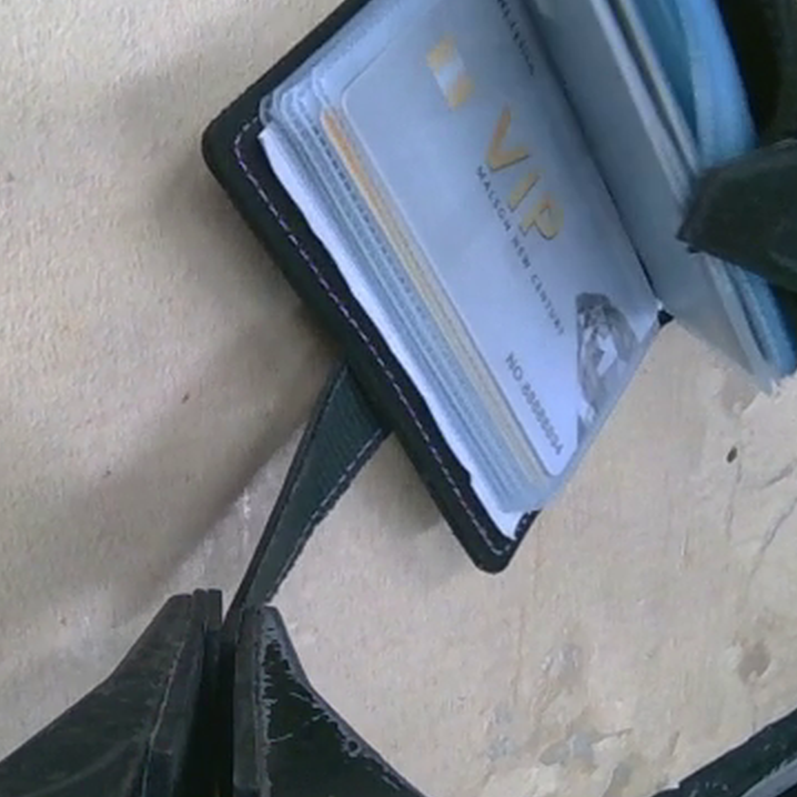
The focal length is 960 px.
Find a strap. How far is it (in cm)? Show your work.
Location: (342, 434)
Edge pixels: (241, 611), (365, 395)
Size in the image = sqrt((365 - 241)**2 + (611 - 395)**2) = 249 px
Real size ~ 4.5 cm
Distance = focal length * real size / size in the image = 960 * 4.5 / 249 = 17.3 cm
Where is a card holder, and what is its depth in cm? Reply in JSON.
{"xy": [265, 200], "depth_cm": 15.2}
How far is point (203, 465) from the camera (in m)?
0.179
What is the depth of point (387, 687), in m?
0.209
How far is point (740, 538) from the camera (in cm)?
25.7
